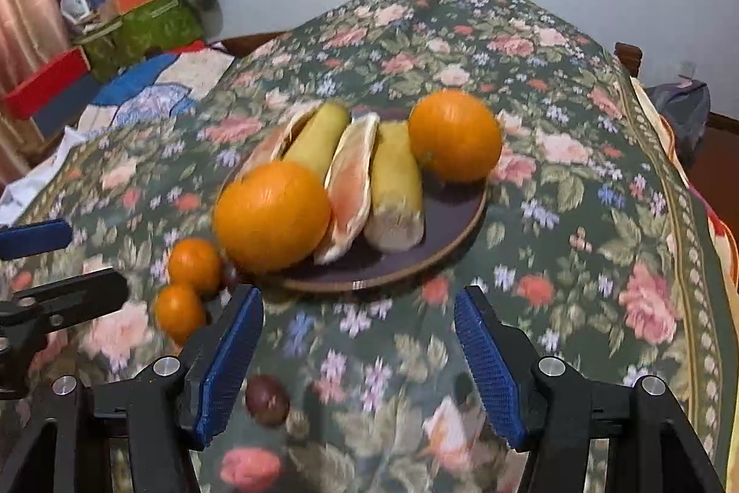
The span of the large orange seen at (271, 217) from edge to edge is 65 mm.
A string stretched from the dark reddish-brown small fruit seen at (268, 399) to the large orange seen at (271, 217) would measure 90 mm.
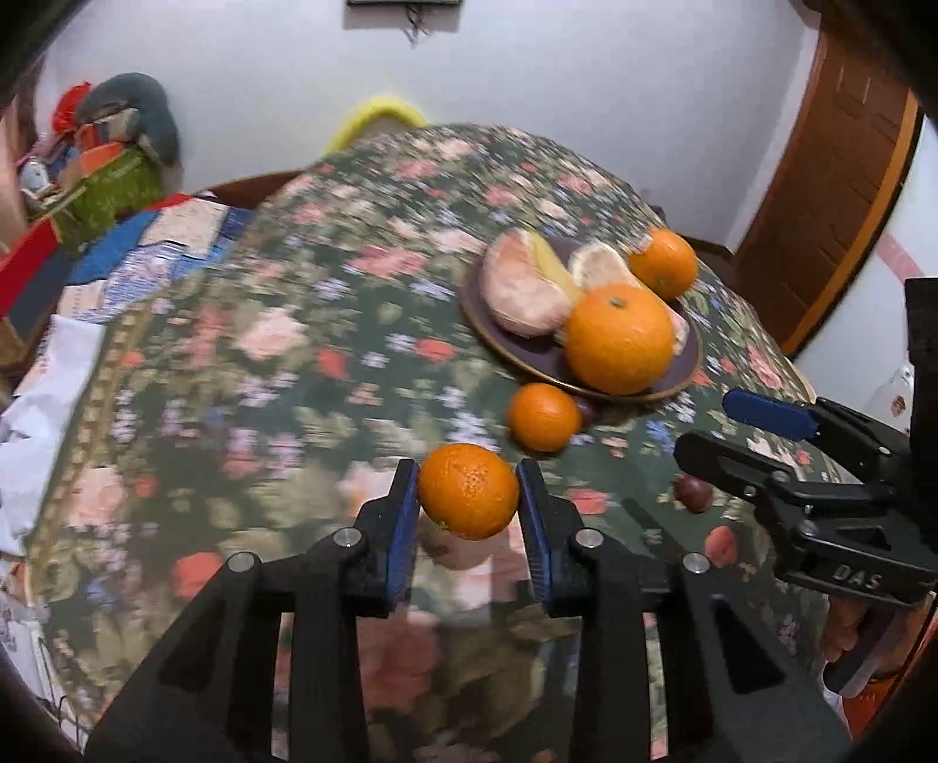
A string stretched from the large orange seen at (467, 488) to the brown round plate seen at (529, 358) would measure 132 mm.
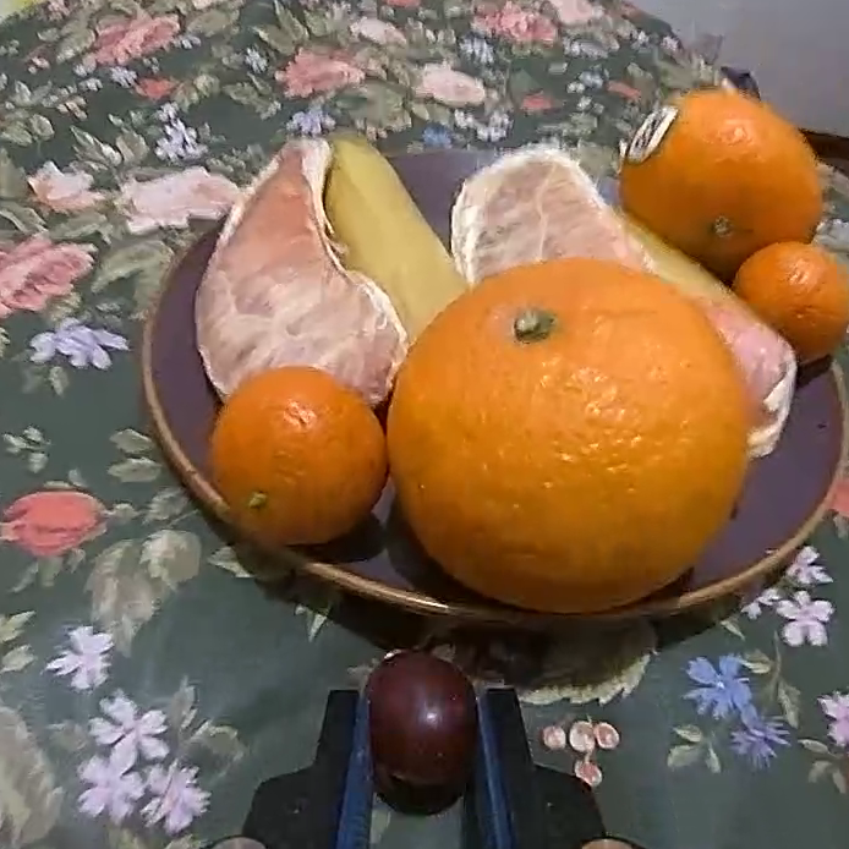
A string stretched from the large orange seen at (571, 411) to the brown round plate seen at (789, 489) would measure 87 mm.
